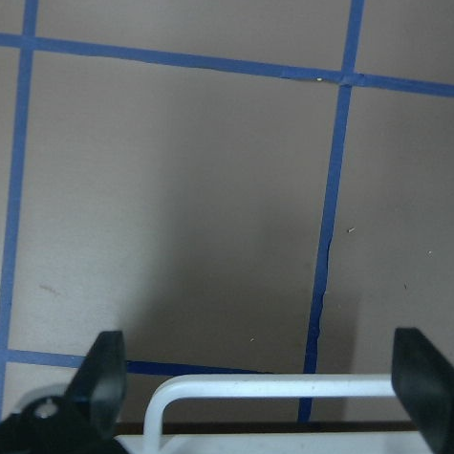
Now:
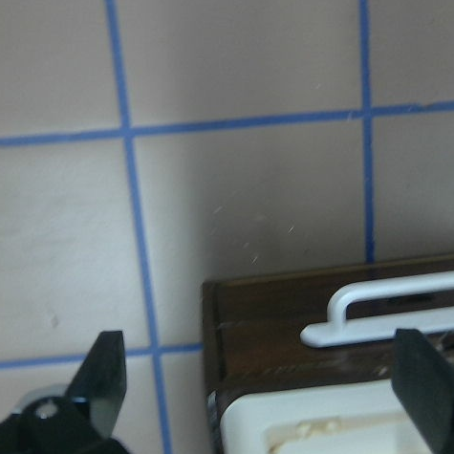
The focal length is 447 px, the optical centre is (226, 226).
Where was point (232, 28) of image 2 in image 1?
[154, 256]
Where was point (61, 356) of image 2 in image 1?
out of view
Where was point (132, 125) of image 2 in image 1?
[8, 349]
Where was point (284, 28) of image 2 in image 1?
[217, 266]
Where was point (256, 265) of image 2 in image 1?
out of view
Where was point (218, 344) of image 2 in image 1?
out of view
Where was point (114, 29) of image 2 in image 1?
[8, 232]
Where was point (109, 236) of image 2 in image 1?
out of view
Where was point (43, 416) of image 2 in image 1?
on the gripper
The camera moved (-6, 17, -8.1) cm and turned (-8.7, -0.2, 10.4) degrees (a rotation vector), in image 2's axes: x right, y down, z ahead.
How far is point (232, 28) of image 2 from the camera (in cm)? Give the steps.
In image 1: (154, 256)
Lens distortion: small
Corrected for the turn = (154, 256) rotated by (8.7, 0.2, -10.4) degrees = (156, 201)
Shift in y = 201 − 28 = 173 px
Pixels from centre = 201 − 226 = -25 px
Depth = (focal length × move down − pixels from centre × move ahead) / shift = (447 × 17 − (-25) × (-8.1)) / 173 = (7599 − 202.5) / 173 = 7396.5 / 173 = 42.8 cm
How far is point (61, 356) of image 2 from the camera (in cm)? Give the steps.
In image 1: out of view, so can't triangulate
Estimated depth ≈ 48.5 cm
